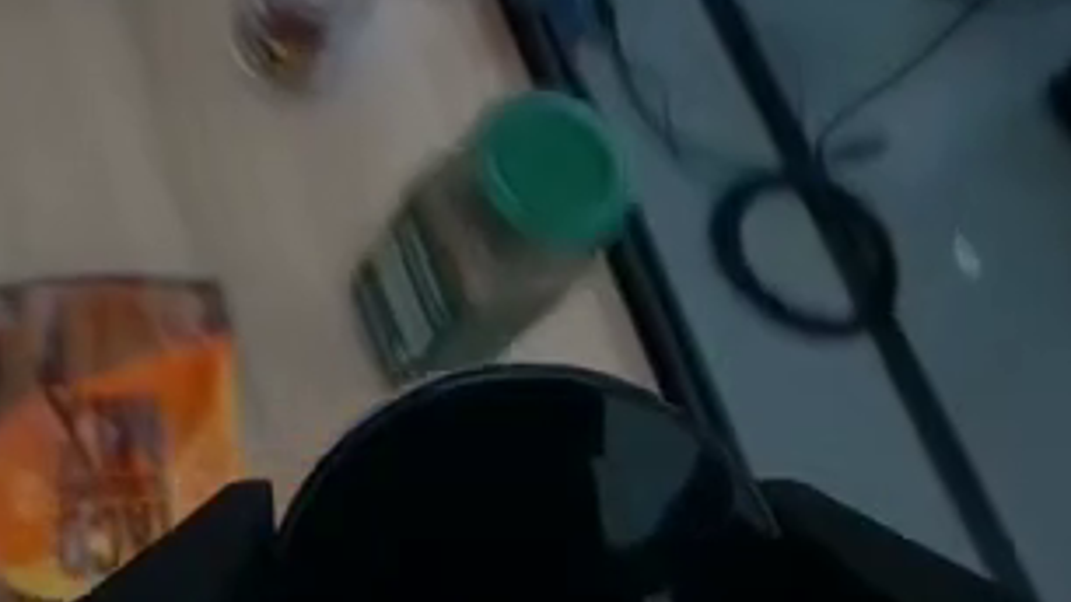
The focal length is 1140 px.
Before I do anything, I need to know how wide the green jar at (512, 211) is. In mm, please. 49 mm
